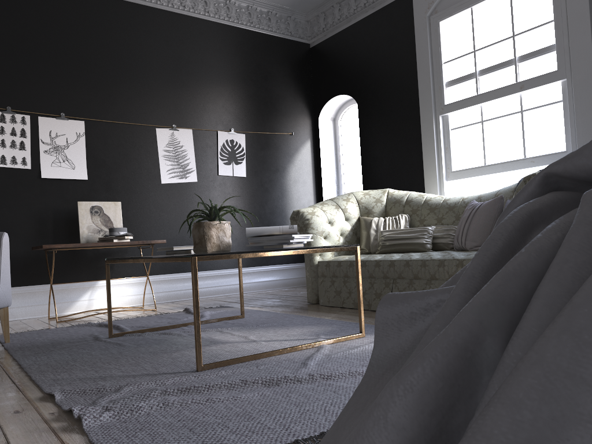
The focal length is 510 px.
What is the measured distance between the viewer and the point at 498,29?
502cm

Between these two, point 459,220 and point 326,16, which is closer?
point 459,220

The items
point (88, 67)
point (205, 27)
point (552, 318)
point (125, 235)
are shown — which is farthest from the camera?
point (205, 27)

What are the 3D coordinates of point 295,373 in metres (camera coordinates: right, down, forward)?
(0.00, 0.63, 2.30)

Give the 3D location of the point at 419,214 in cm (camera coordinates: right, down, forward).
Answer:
(123, -17, 510)

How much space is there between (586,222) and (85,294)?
18.4 ft

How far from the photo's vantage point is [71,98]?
5.53 metres

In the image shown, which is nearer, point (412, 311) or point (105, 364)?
point (412, 311)

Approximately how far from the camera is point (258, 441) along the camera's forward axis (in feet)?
4.97

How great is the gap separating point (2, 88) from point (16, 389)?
155 inches

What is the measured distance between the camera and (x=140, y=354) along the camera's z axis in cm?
295

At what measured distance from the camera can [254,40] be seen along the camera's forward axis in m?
6.96

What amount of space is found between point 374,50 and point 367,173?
61.3 inches

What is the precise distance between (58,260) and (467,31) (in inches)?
192

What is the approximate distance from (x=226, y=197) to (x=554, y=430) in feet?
20.7

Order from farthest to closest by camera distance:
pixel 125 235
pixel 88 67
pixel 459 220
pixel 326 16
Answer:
pixel 326 16 → pixel 88 67 → pixel 125 235 → pixel 459 220

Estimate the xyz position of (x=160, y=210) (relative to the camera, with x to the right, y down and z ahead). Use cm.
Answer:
(-160, -25, 604)

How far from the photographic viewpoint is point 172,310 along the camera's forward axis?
5.16 metres

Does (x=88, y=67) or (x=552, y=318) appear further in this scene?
(x=88, y=67)

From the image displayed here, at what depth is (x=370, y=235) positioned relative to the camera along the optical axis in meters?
5.01

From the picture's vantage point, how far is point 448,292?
2.14 feet

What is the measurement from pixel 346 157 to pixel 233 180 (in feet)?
5.93

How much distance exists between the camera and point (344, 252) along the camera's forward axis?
5164 mm
